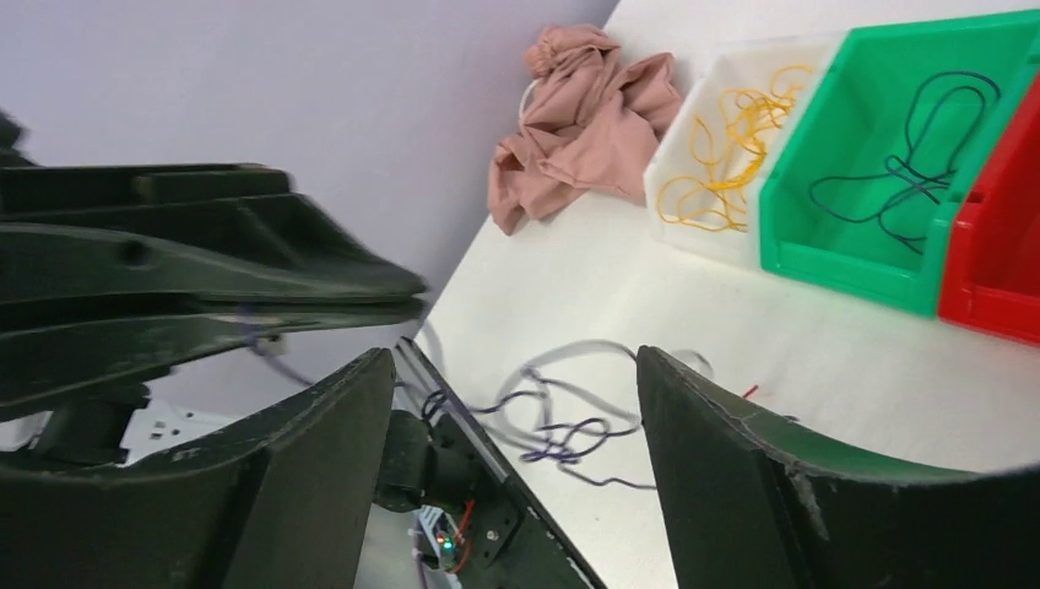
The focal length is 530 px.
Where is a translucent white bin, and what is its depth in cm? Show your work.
Location: (746, 64)
Endpoints: (690, 250), (769, 39)
Size in the image = √((769 − 690)² + (250 − 39)²) = 225 px
Real size ≈ 18.5 cm
Depth = focal length × real size ÷ size in the image = 530 × 18.5 ÷ 225 = 43.6 cm
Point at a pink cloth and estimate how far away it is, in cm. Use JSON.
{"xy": [605, 104], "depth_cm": 64.6}
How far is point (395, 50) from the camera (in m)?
0.703
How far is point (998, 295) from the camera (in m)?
0.288
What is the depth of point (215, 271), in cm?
15.6
